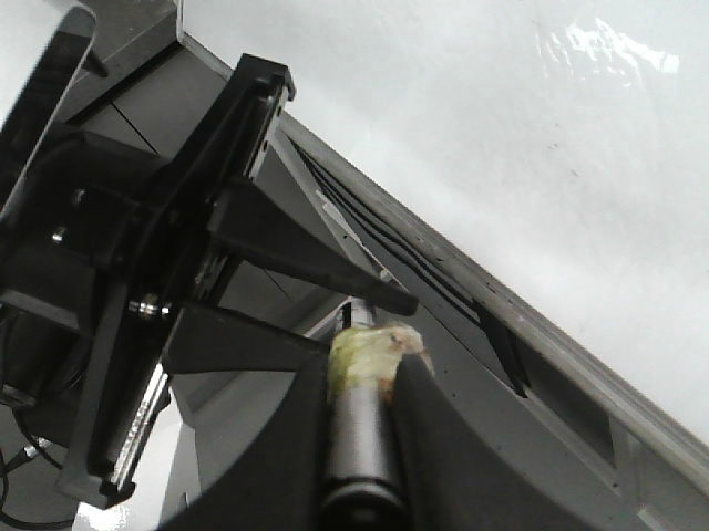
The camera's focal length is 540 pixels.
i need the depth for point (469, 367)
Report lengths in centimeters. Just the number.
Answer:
124.7
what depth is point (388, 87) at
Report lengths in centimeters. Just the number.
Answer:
39.3
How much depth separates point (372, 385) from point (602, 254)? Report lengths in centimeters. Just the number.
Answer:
16.3
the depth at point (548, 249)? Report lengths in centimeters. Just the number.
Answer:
28.9
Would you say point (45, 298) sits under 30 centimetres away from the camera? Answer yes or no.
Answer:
yes
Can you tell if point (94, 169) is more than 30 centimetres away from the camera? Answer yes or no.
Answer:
no
